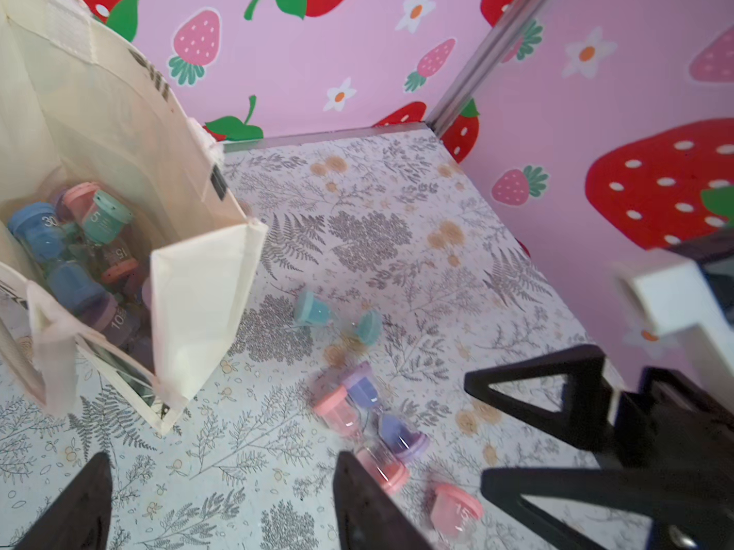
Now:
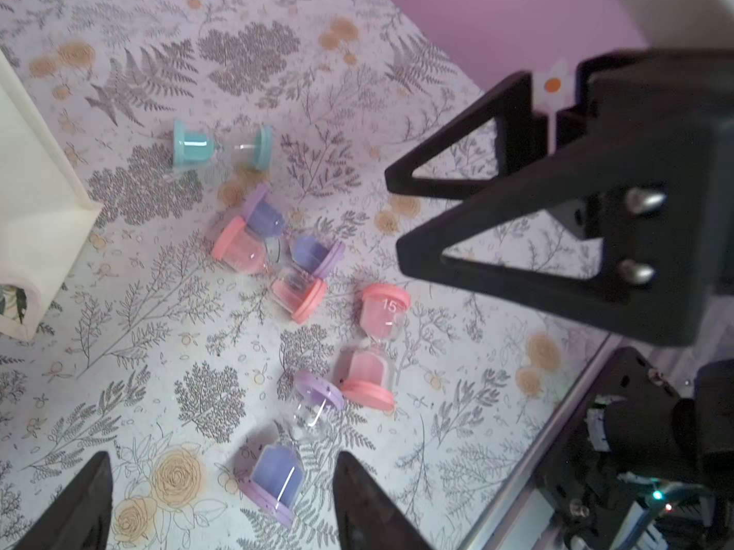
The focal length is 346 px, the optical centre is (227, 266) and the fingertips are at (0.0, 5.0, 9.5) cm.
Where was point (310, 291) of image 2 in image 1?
[394, 474]
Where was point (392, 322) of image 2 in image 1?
[462, 527]
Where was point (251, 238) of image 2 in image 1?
[349, 406]
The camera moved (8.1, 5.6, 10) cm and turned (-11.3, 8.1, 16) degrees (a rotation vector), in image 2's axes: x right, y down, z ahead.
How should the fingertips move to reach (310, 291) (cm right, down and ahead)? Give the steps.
In image 1: (394, 474)
Lens distortion: small, but non-square pixels can throw off triangulation
Estimated depth ≈ 29.7 cm
Right of the camera = (x - centre x) * depth / focal length = (310 - 227) * 29.7 / 346 = 7.1 cm
Down from the camera = (y - centre y) * depth / focal length = (291 - 266) * 29.7 / 346 = 2.1 cm
From the fingertips = (right, down, depth) - fingertips = (7.1, 2.1, 29.7) - (0.0, 5.0, 9.5) = (7.1, -2.9, 20.2) cm
Between the fingers? no
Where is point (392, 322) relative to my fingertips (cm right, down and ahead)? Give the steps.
In image 1: (462, 527)
Lens distortion: small, but non-square pixels can throw off triangulation
Estimated depth ≈ 30.8 cm
Right of the camera ≈ 14.7 cm
Down from the camera ≈ 4.7 cm
From the fingertips = (right, down, depth) - fingertips = (14.7, 4.7, 30.8) - (0.0, 5.0, 9.5) = (14.7, -0.3, 21.3) cm
Between the fingers? no
